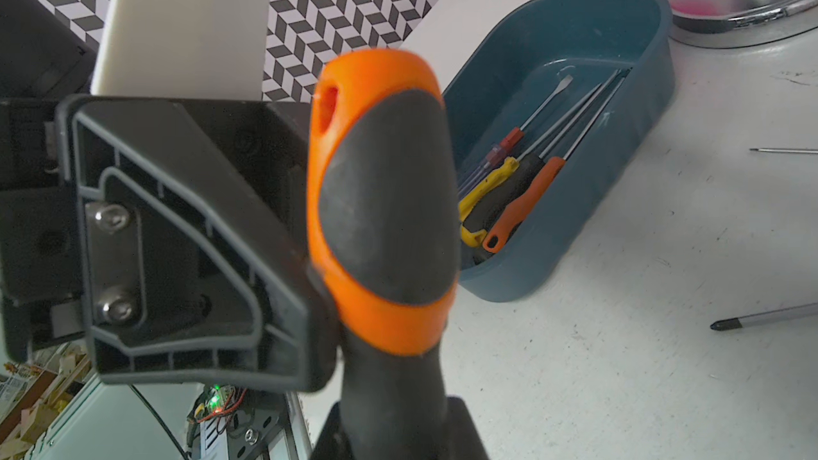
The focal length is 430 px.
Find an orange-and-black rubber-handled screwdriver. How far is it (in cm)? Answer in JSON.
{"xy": [370, 133], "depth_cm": 5.9}
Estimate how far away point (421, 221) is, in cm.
5.9
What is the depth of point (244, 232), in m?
0.08
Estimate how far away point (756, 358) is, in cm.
20.1
